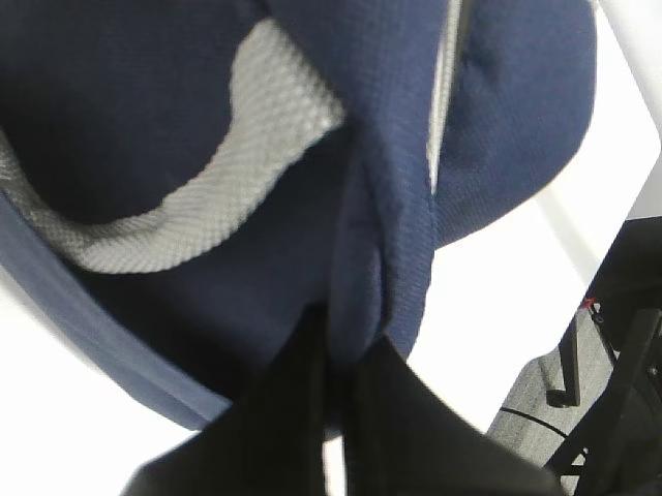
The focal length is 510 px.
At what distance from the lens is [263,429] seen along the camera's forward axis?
0.07 m

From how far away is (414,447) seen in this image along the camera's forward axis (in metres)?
0.06

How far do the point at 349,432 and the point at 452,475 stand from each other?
43 mm

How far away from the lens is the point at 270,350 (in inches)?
5.26

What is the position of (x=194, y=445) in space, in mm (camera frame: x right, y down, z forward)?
(-17, 26, 62)

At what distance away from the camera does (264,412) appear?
0.07 m

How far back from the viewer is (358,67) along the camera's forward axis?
8.3cm

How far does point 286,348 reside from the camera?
9.5 centimetres

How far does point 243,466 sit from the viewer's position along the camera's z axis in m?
0.06

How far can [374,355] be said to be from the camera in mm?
93

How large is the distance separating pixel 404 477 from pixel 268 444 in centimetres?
1.8

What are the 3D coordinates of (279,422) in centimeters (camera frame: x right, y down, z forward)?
(-0.7, 2.6, 7.1)

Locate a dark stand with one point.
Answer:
[609, 351]
